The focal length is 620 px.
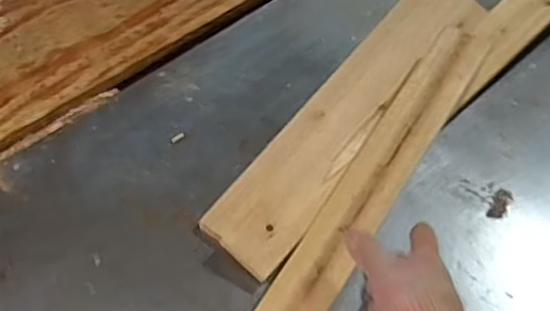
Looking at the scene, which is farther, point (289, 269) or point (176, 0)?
point (176, 0)

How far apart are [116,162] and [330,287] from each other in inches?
10.99

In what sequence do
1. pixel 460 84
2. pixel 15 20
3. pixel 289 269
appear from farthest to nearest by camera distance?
pixel 15 20 > pixel 460 84 > pixel 289 269

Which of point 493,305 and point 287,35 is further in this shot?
point 287,35

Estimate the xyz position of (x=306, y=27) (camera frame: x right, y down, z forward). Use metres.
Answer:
(0.042, -0.168, 0.834)

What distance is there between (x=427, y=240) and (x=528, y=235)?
0.16m

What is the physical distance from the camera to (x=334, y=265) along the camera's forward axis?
0.61m

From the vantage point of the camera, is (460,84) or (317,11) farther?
(317,11)

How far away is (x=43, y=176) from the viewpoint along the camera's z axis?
683mm

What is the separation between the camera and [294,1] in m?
0.86

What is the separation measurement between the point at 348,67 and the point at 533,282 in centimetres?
33.4

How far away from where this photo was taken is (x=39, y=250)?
639mm

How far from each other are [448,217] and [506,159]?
0.11 m

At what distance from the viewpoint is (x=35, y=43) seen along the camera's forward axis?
78.4cm

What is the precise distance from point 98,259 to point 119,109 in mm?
195

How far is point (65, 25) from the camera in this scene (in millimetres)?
804

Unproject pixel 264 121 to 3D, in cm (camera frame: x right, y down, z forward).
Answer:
(-1.3, -3.9, 74.0)

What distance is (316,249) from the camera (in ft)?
2.01

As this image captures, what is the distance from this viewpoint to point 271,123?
738 millimetres

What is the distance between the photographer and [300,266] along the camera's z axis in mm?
603

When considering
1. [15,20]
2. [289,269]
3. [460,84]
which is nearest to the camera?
[289,269]

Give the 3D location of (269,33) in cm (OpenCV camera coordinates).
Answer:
(-0.7, -15.7, 81.9)

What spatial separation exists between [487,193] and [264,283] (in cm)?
27.6
